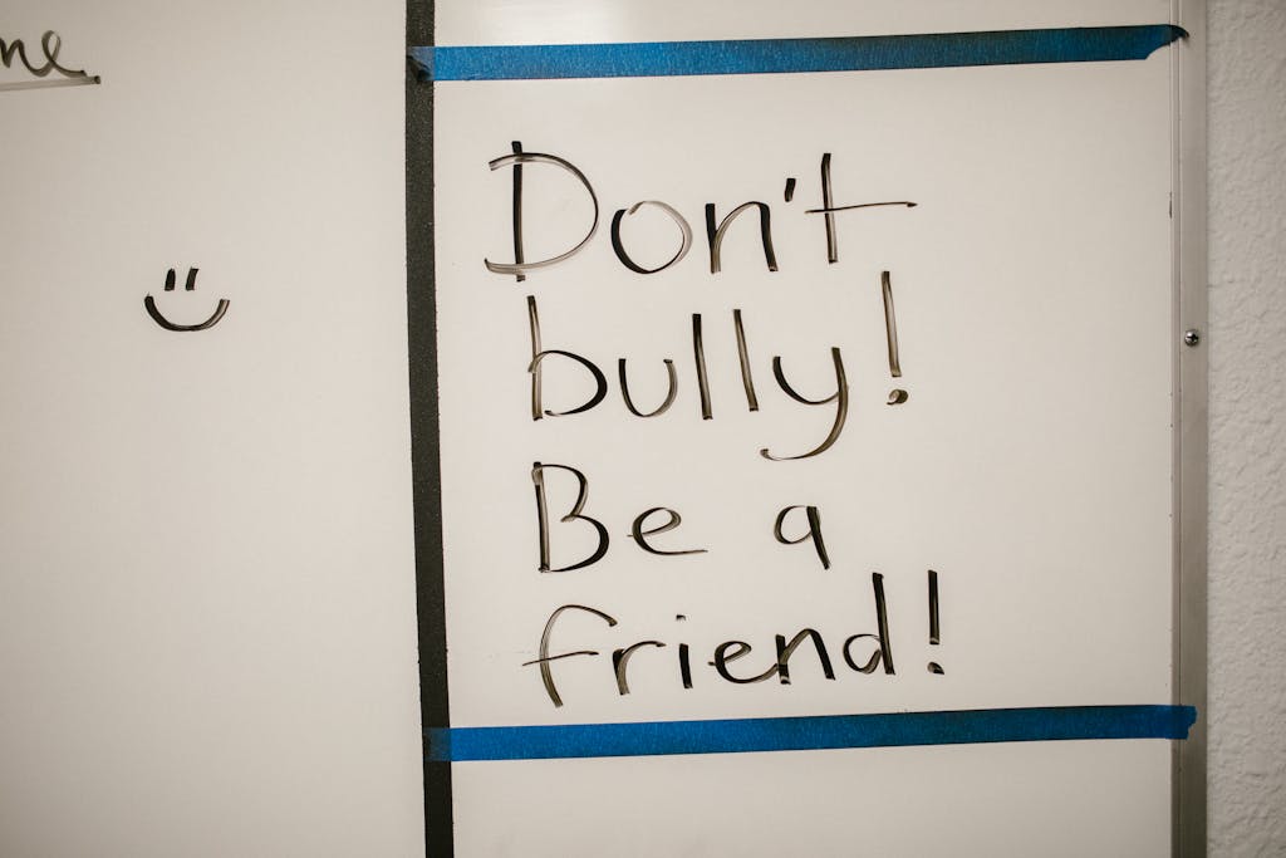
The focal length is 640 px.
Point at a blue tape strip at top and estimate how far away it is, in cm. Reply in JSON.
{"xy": [795, 57], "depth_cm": 43.1}
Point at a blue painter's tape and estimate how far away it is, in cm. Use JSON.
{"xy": [810, 733], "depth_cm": 44.4}
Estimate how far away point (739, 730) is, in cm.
44.6
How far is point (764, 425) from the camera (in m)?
0.438
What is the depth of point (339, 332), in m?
0.442
